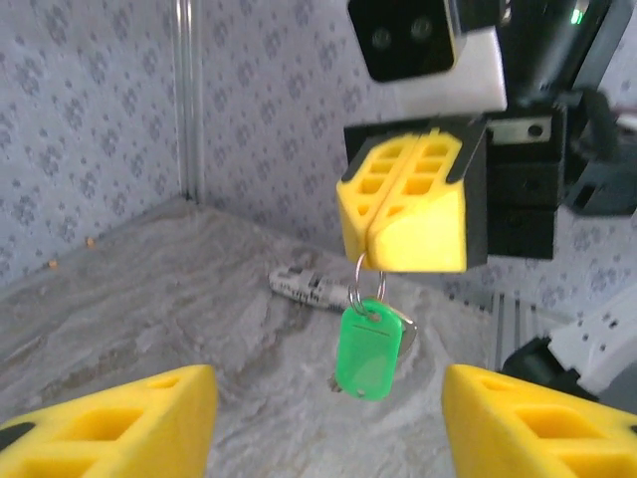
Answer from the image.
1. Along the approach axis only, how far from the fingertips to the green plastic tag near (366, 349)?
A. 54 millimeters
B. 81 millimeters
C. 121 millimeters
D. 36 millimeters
D.
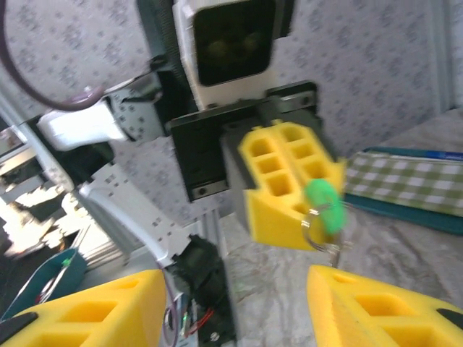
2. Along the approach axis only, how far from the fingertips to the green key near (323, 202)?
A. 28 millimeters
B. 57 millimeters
A.
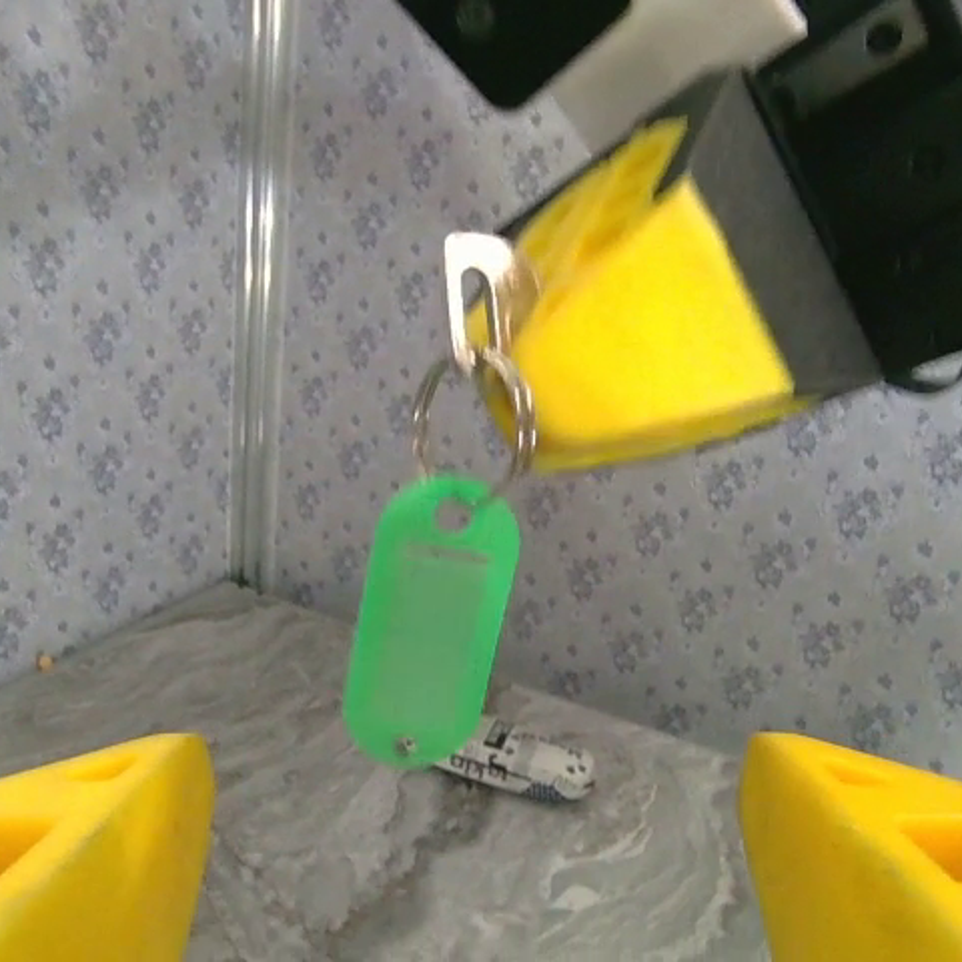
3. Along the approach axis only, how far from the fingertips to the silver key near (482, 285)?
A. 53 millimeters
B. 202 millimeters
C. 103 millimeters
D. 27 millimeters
A.
